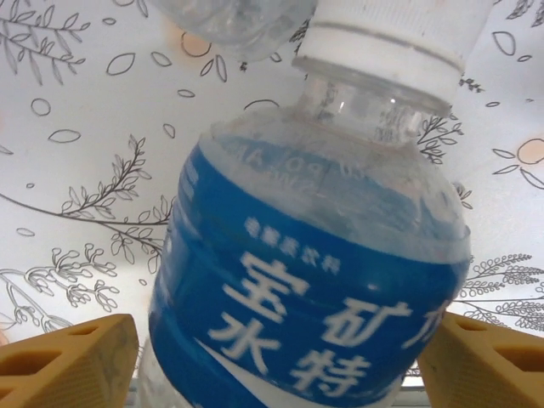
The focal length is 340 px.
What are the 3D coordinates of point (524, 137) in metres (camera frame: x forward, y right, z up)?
(0.099, 0.077, 0.020)

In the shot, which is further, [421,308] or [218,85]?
[218,85]

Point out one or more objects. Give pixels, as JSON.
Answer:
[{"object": "clear bottle", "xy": [314, 289]}, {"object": "white cap", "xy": [391, 38]}]

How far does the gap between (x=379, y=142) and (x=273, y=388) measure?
57mm

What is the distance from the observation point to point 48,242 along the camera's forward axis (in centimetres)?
12.6

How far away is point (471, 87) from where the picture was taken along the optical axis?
9.6cm

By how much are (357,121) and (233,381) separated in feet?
0.198

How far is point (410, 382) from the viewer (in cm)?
13.5

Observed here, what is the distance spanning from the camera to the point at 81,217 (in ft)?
0.398

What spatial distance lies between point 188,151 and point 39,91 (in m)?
0.051

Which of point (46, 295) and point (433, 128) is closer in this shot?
point (433, 128)

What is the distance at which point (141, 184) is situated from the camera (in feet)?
0.376

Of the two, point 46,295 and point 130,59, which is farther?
point 46,295

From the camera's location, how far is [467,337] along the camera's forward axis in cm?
7.3

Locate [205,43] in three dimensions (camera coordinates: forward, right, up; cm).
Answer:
(9.8, -1.9, 4.7)

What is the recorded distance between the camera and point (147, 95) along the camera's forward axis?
10.4 centimetres

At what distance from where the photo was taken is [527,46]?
9.1 centimetres
